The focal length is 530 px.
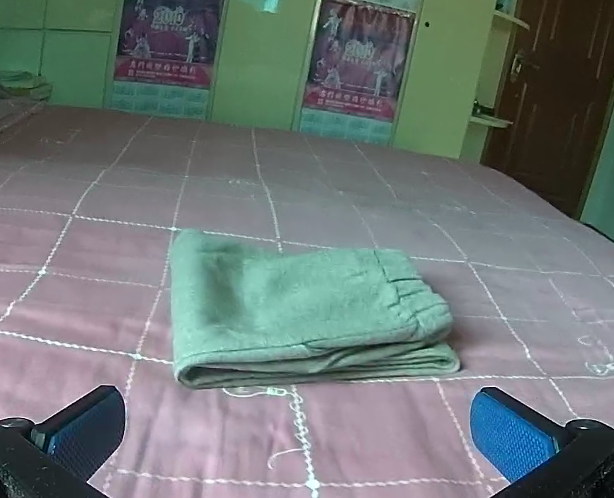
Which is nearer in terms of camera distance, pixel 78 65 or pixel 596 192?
pixel 78 65

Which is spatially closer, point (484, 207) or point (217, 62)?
point (484, 207)

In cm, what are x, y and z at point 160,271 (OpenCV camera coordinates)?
(-20.9, 3.2, 74.5)

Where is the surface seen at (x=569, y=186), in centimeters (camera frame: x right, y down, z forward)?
(176.6, -42.6, 327.4)

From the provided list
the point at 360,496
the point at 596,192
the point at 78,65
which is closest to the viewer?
the point at 360,496

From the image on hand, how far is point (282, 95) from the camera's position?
2167mm

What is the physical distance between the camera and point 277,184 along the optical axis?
120.6 centimetres

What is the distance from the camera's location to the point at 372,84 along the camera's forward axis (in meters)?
2.216

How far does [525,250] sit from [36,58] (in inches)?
77.38

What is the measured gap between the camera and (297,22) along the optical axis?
2.049 m

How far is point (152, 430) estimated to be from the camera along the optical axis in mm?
449

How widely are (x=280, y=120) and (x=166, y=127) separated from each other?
769 millimetres

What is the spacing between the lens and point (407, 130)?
2.337 metres

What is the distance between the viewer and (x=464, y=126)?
7.822ft

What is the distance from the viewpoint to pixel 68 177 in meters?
1.006

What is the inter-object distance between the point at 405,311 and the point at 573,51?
3.080m

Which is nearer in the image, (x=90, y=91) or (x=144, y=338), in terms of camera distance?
(x=144, y=338)

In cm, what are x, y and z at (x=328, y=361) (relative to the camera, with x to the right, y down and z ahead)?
(2.3, 11.6, 54.4)

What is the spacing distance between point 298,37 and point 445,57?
2.197 feet

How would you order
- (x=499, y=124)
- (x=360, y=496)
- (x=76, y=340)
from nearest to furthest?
(x=360, y=496) < (x=76, y=340) < (x=499, y=124)

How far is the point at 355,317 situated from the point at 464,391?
0.514ft

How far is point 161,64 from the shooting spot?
2.032 meters

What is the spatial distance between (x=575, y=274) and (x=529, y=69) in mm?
2265
